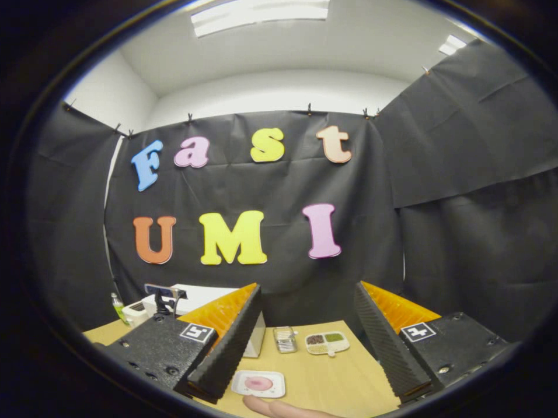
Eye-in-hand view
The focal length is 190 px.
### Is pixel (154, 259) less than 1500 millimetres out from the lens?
Yes

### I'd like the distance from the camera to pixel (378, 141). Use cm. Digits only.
100.6

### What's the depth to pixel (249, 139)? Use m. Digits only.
1.020

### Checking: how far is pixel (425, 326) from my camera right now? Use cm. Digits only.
5.3

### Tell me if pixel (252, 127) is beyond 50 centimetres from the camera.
Yes

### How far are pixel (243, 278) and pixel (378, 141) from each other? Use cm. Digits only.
122.4

